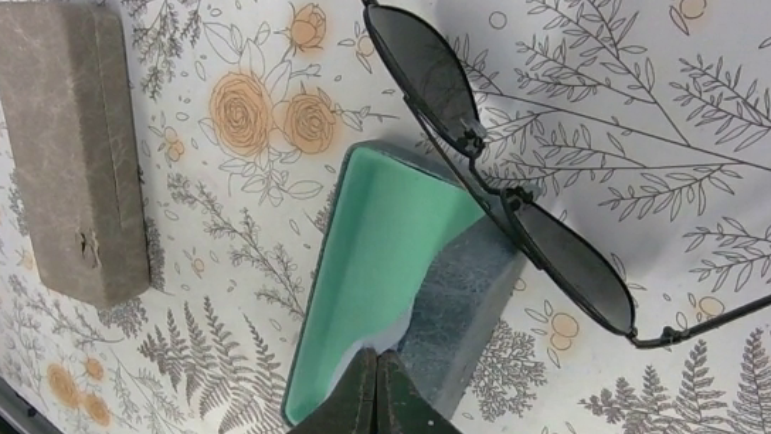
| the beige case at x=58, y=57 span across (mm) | 71 |
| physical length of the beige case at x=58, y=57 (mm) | 156 |
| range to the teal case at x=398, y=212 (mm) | 240 |
